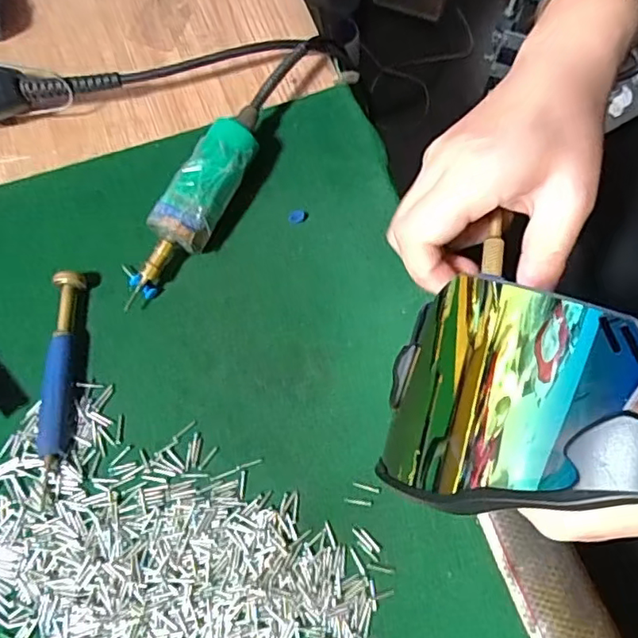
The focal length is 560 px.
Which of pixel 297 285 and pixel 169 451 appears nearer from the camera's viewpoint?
pixel 169 451

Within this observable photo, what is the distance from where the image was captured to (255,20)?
1.118 ft

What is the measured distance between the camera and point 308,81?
32.6 cm

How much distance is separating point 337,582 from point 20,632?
0.13 m

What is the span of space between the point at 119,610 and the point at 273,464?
0.09 metres

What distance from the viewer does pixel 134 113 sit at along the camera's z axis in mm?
322

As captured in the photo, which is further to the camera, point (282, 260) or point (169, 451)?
point (282, 260)

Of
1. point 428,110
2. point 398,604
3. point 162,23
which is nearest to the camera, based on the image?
point 398,604

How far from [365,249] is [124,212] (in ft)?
0.42

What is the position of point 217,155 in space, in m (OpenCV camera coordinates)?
(-0.049, -0.079, 0.273)

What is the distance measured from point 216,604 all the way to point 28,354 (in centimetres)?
14.7

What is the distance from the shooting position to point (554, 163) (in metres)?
0.23

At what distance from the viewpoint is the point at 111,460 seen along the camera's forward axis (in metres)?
0.26

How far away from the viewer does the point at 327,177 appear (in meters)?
0.30

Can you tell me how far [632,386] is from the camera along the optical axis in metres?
0.10

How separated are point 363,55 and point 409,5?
184 mm

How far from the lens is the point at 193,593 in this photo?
236 millimetres

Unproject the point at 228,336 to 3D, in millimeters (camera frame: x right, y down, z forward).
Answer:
(-44, 8, 275)

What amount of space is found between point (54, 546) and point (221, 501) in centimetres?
7.3

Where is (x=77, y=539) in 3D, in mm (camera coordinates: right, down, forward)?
(-104, 95, 245)

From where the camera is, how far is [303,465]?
254 millimetres

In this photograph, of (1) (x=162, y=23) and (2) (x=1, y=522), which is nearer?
(2) (x=1, y=522)

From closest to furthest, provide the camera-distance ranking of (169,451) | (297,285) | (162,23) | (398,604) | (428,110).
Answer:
1. (398,604)
2. (169,451)
3. (297,285)
4. (162,23)
5. (428,110)
